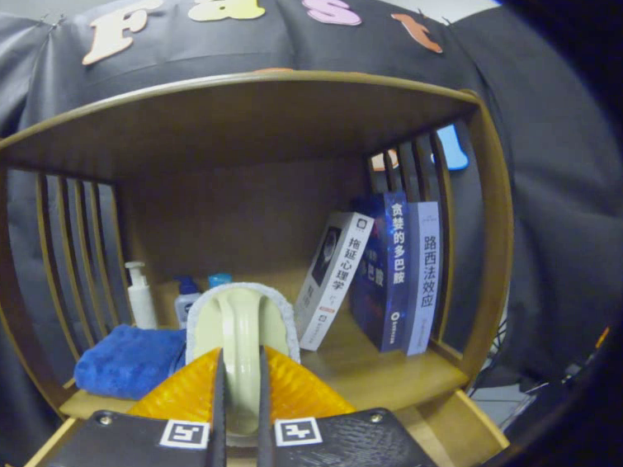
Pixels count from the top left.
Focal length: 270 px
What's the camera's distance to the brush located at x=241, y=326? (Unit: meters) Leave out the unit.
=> 0.134
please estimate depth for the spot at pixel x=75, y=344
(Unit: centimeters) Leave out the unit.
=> 23.1
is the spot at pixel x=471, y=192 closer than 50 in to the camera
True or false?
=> True
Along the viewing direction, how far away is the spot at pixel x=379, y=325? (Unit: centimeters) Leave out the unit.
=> 39.0
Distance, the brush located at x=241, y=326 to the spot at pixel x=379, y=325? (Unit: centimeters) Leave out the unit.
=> 31.3
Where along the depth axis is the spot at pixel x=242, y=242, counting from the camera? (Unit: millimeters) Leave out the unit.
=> 527
